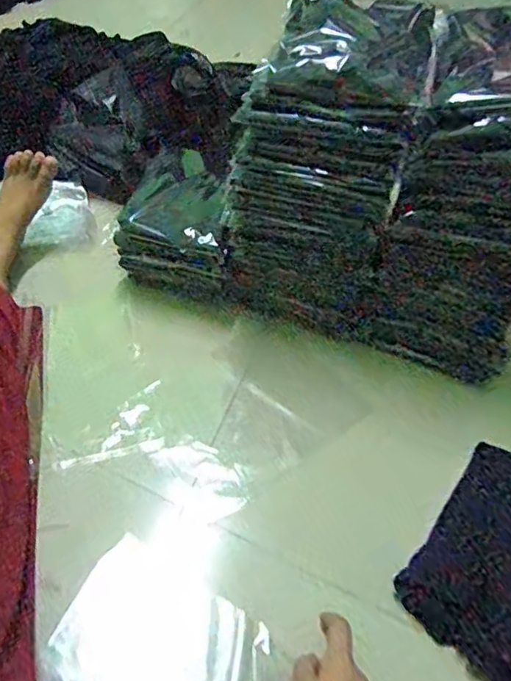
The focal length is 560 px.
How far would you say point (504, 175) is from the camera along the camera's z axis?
56.2 centimetres

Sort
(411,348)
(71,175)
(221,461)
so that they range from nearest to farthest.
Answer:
(221,461)
(411,348)
(71,175)

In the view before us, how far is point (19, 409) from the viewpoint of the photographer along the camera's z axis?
0.677m

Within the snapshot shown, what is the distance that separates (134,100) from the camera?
879 millimetres

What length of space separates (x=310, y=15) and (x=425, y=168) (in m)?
0.209

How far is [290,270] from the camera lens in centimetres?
73.7

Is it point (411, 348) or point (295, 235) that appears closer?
point (295, 235)

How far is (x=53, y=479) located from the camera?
652mm

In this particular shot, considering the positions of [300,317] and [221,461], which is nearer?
[221,461]

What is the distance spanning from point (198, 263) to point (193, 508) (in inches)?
11.89

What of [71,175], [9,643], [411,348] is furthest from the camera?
[71,175]

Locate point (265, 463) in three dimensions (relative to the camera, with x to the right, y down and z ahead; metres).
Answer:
(0.002, 0.126, 0.689)

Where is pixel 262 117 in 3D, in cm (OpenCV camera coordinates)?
(0.8, -24.2, 57.2)

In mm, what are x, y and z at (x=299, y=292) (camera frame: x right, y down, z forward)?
(52, -74, 758)

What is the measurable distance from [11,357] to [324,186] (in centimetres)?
45.1

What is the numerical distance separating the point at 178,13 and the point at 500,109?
1961mm

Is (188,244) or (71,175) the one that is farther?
(71,175)

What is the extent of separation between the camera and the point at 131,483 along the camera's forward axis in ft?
2.166

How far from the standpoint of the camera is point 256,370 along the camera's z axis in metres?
0.817

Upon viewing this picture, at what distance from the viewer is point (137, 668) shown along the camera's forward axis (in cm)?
57.1

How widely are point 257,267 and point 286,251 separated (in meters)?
0.051

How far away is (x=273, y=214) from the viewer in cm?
66.9

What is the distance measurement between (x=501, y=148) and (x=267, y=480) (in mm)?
414
